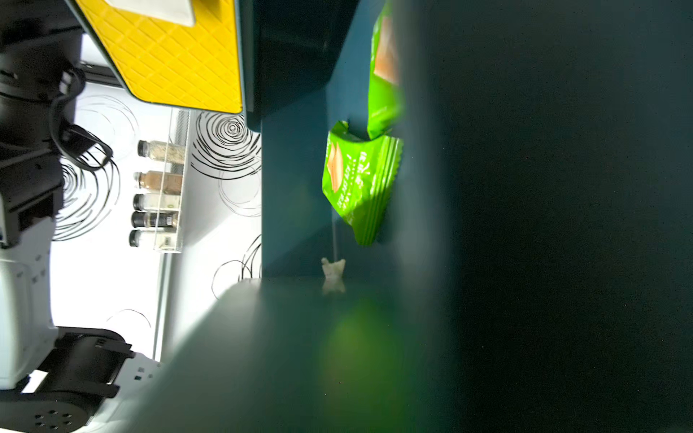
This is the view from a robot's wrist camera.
**Question:** Along the hand's own axes, what displacement gets it to the green packet near (386, 104)? Answer in a sentence.
**Answer:** I can touch the green packet near (386, 104) with my fingertips by moving 1.9 cm right, 8.1 cm up and 4.9 cm forward.

